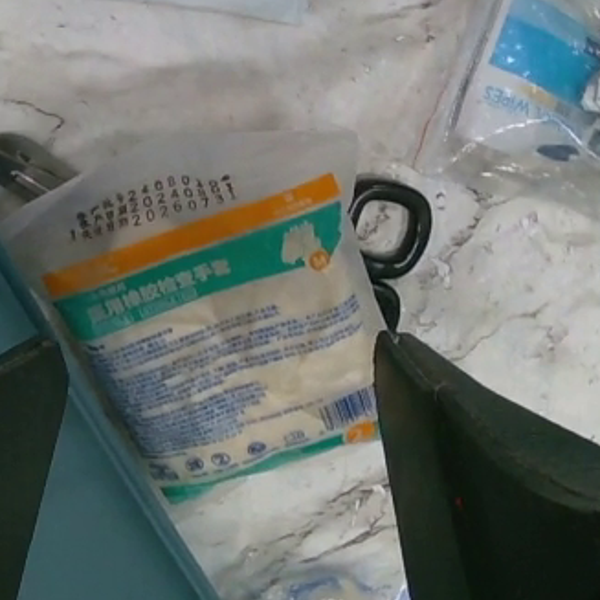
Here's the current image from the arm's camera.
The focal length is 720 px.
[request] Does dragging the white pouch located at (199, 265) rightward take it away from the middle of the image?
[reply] no
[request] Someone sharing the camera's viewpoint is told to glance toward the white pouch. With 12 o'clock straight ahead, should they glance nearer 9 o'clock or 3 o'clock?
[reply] 9 o'clock
